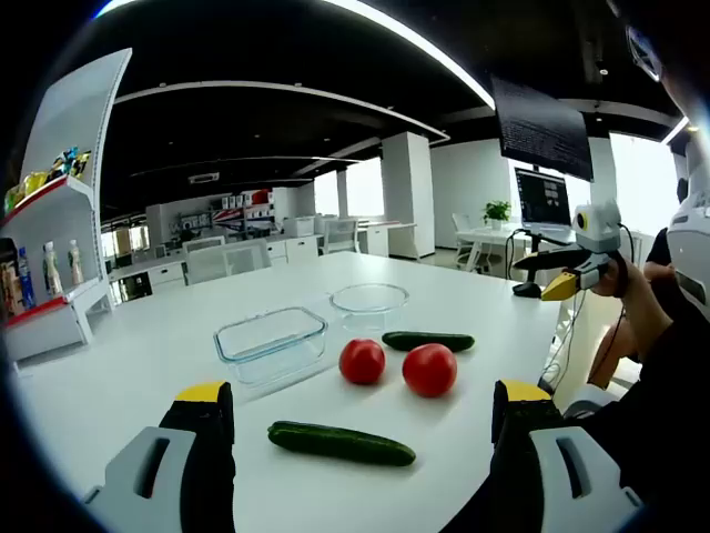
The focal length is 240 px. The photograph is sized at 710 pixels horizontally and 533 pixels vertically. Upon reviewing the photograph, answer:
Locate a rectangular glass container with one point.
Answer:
(273, 341)

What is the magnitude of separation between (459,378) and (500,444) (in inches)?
11.39

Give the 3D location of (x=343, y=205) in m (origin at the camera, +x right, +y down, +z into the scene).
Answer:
(-0.502, -1.650, 5.891)

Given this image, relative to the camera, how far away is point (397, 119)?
11.845ft

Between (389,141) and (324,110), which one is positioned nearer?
(324,110)

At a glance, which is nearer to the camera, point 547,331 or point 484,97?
point 547,331

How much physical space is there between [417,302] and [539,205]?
658 millimetres

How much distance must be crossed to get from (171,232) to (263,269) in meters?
5.42

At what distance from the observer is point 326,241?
2.78 metres

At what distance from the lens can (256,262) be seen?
3.976ft

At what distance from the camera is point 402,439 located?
0.22 metres

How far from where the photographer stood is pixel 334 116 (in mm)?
3363

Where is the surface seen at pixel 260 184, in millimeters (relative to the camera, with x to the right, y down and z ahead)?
(-2717, -2253, 5509)

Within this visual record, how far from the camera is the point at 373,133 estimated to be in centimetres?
432.6

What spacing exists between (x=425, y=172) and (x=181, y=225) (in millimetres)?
5846

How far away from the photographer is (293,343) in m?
0.35

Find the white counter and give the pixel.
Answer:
[133,354]

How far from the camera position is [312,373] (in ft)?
1.16

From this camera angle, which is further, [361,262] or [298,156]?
[298,156]

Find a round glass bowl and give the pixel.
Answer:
[369,301]
